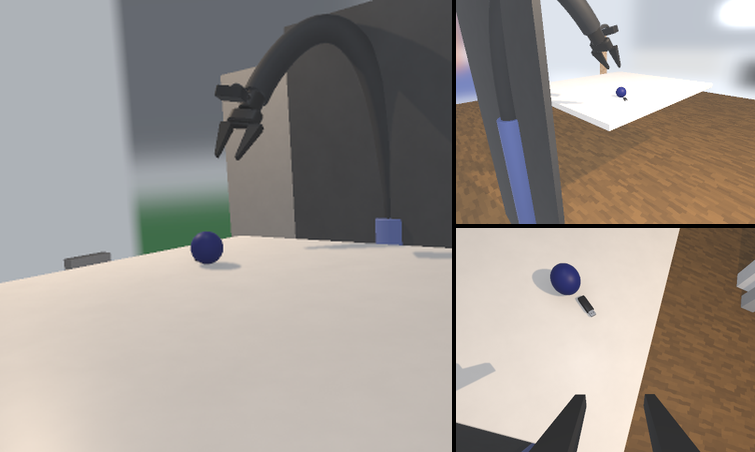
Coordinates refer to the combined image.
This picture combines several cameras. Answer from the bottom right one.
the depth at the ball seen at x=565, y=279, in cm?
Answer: About 30.1 cm.
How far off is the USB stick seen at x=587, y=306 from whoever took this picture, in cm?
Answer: That's 33.5 cm.
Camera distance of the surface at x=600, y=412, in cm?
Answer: Approximately 26.9 cm.
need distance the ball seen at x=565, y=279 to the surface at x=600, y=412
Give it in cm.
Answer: 25.1 cm or so.
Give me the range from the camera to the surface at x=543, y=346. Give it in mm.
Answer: It's about 303 mm away.
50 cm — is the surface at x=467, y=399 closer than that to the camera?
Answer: Yes.
